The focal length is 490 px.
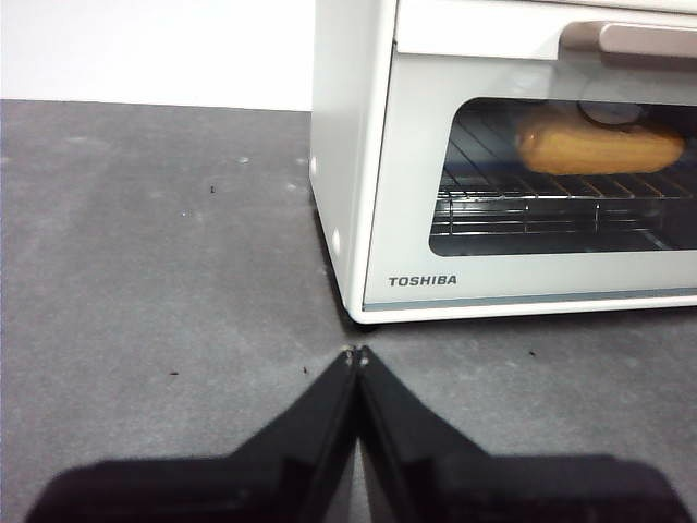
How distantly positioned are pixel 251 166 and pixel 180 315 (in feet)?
0.831

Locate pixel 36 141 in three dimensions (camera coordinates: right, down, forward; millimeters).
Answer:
(-350, -133, 543)

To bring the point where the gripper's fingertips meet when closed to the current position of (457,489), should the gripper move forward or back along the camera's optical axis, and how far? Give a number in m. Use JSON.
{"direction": "back", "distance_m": 0.071}

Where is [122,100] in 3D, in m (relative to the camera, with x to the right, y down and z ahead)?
(-0.320, -0.221, 0.679)

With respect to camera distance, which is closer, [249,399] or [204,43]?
[249,399]

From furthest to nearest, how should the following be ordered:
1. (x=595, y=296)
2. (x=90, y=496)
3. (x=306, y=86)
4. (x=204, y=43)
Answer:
(x=306, y=86) > (x=204, y=43) > (x=595, y=296) > (x=90, y=496)

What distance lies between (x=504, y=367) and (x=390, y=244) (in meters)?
0.112

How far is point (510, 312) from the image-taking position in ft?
1.004

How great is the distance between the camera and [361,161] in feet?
0.795

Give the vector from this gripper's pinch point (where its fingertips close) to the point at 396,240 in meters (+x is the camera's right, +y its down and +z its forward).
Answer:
(0.021, -0.041, 0.142)

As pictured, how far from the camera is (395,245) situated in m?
0.267

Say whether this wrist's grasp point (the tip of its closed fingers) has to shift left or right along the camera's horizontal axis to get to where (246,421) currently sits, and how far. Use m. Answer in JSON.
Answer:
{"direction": "left", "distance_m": 0.058}

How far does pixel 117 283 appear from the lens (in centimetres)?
34.4

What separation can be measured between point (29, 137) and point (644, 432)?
631 mm

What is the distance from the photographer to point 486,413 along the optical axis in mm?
274

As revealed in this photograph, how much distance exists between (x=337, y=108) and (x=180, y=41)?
0.457m

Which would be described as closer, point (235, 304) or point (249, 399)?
point (249, 399)

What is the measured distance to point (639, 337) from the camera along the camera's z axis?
343mm

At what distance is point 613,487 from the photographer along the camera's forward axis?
0.170 ft

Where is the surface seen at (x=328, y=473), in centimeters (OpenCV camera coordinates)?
(-0.5, 3.5, 8.2)

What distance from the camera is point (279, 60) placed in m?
0.679

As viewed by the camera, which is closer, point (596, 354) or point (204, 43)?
point (596, 354)

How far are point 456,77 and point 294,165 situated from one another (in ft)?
1.138

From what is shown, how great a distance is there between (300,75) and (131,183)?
1.044ft

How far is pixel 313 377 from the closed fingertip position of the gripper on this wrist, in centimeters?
16.9

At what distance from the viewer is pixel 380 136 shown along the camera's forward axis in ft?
0.758

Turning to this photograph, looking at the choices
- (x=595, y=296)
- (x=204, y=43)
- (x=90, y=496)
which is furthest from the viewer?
(x=204, y=43)
